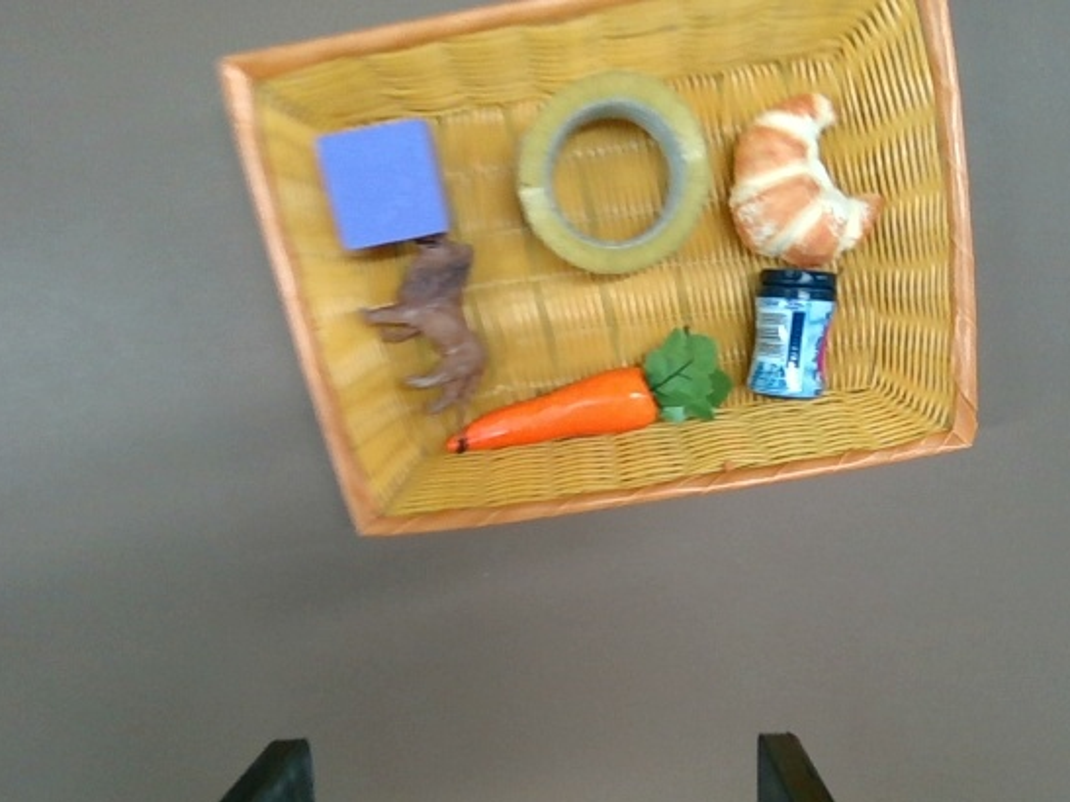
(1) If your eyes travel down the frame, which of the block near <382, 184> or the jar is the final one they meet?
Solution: The jar
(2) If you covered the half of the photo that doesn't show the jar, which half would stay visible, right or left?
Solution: Right
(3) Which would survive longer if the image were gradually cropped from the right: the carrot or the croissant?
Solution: The carrot
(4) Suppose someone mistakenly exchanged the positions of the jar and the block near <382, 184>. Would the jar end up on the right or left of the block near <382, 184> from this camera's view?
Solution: Left
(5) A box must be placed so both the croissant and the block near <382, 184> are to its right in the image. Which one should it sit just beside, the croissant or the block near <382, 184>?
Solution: The block
